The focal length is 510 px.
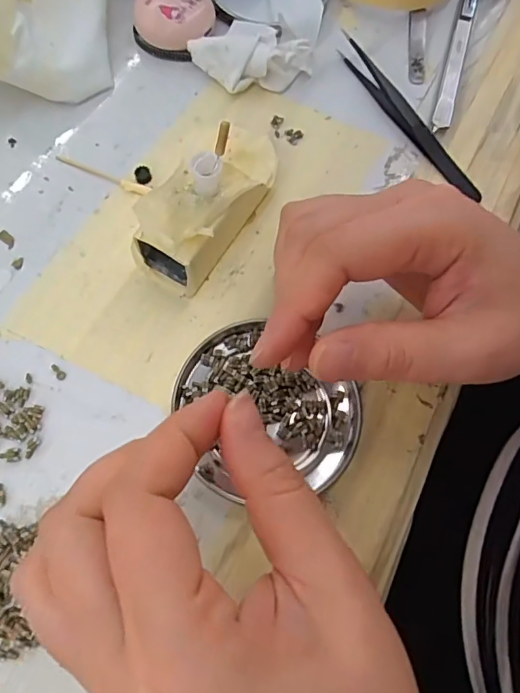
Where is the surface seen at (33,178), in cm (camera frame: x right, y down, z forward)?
(-12.3, -9.1, 26.5)

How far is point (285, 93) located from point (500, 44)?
0.463 feet

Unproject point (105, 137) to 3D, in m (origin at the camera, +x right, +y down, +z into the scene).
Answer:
(-0.087, -0.118, 0.276)

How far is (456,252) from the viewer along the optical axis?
16.4cm

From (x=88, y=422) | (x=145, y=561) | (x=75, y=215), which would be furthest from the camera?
(x=75, y=215)

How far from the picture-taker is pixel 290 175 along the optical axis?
10.73 inches

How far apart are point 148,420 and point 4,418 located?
2.45 inches

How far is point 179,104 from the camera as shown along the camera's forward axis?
28.9 cm

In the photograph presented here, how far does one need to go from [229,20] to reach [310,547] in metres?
0.312

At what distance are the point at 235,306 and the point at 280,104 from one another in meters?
0.135

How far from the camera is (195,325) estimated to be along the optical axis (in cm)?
24.1

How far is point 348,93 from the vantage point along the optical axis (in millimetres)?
300

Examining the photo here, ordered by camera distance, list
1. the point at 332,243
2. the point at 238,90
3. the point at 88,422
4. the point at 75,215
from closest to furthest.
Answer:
the point at 332,243
the point at 88,422
the point at 75,215
the point at 238,90

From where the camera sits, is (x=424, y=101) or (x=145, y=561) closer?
(x=145, y=561)

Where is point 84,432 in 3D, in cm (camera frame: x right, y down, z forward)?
(-7.7, 3.7, 22.3)

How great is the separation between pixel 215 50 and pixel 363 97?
0.093 m

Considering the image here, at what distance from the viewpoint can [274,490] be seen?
0.145 metres

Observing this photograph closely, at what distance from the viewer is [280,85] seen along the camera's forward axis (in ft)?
0.952

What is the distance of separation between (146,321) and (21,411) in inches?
2.64

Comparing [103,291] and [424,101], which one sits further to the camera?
[424,101]

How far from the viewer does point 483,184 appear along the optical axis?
276 mm

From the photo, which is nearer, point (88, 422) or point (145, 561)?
point (145, 561)

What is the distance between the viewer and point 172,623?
0.376ft
